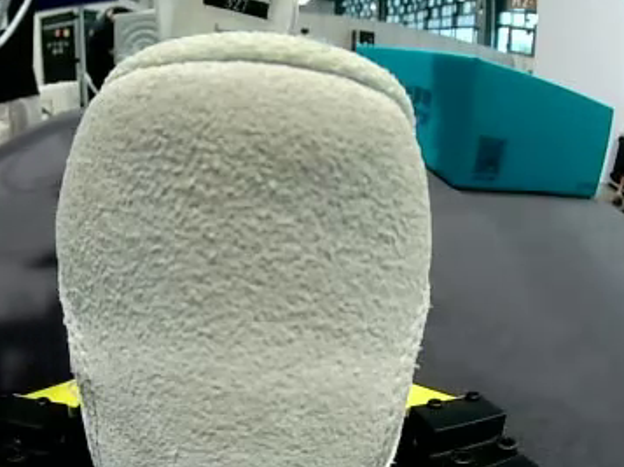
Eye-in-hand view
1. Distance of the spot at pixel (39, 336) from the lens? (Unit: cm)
13.7 cm.
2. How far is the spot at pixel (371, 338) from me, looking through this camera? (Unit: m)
0.054 m.
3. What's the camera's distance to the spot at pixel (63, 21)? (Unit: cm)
322.1 cm.
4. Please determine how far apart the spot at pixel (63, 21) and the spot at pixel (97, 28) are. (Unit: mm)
1149 mm.
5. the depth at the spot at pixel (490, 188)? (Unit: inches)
15.2 in.
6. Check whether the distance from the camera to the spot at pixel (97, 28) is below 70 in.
No.
